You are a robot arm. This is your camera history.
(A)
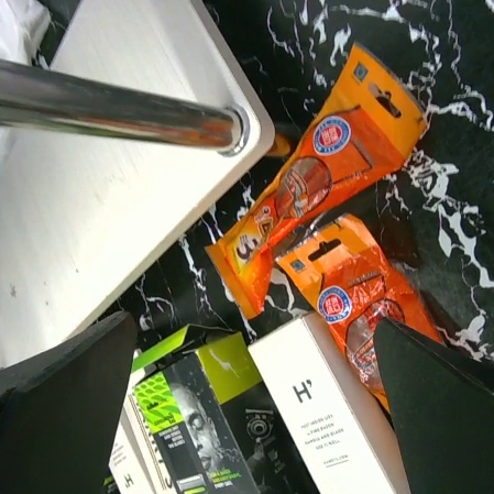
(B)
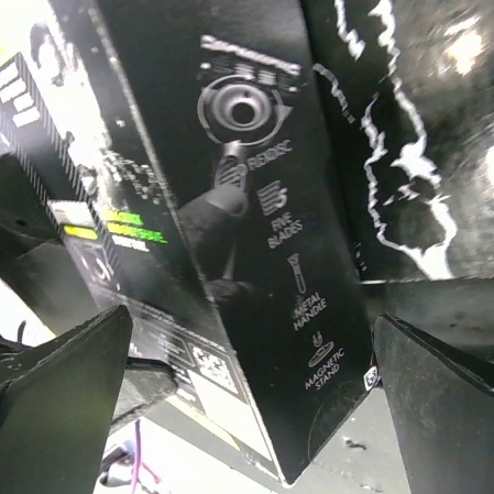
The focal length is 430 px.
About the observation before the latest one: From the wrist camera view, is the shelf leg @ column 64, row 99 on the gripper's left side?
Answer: Yep.
